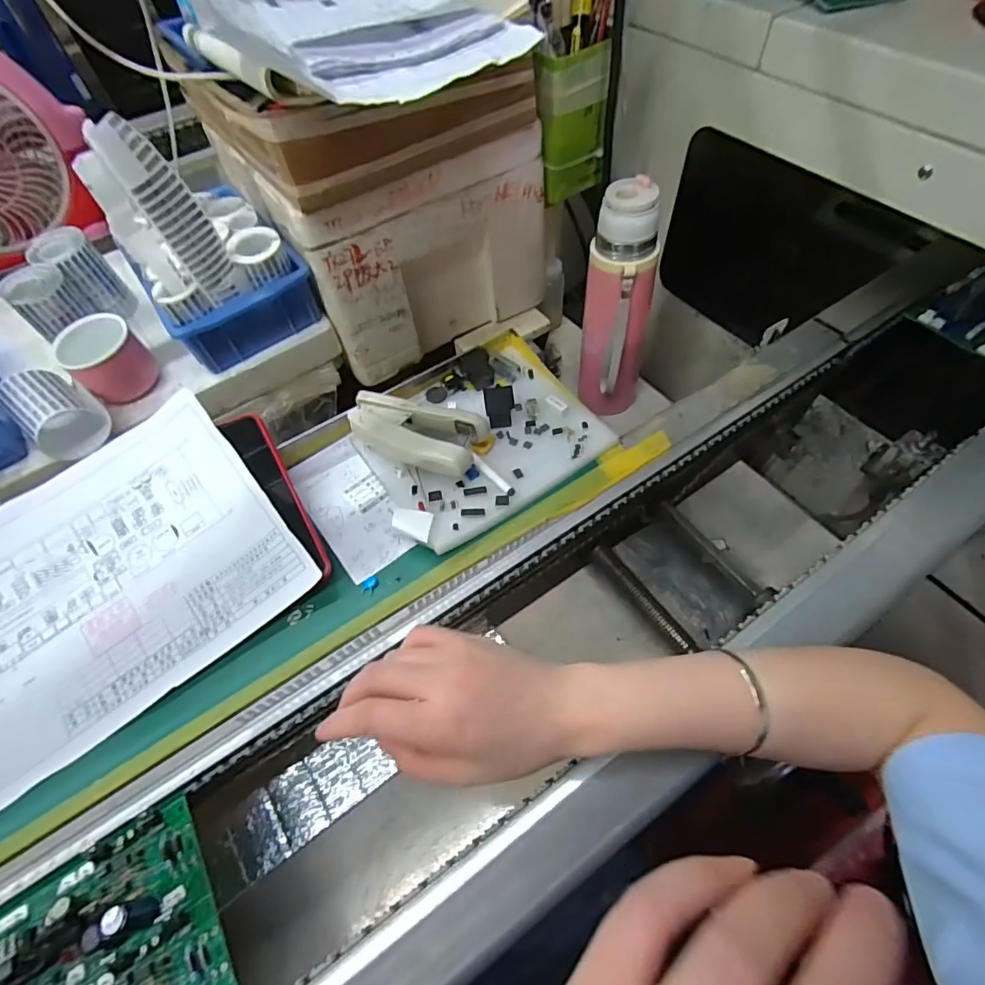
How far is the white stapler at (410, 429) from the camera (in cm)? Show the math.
Opposite edges: (351, 409), (483, 440)
Actual size ≈ 11.5 cm
Size in the image = √((483 − 351)² + (440 − 409)²) = 136 px
Focal length ≈ 520 px
Distance = focal length × actual size / size in the image = 520 × 11.5 / 136 = 44.0 cm
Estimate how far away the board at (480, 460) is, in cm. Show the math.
Opposite edges: (393, 527), (603, 423)
Actual size ≈ 20.5 cm
Size in the image = √((603 − 393)² + (527 − 423)²) = 234 px
Distance = focal length × actual size / size in the image = 520 × 20.5 / 234 = 45.6 cm
